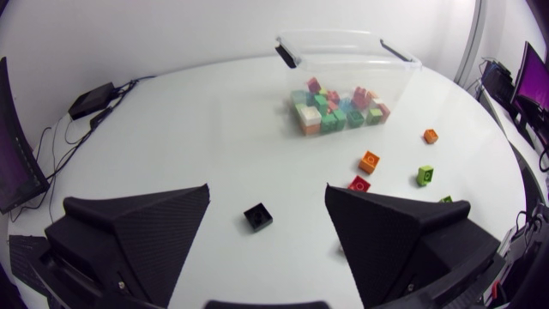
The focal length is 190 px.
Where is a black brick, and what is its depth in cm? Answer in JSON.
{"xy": [258, 217], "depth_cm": 27.4}
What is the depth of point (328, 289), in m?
0.201
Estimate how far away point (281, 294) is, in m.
0.202
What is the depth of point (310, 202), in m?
0.300
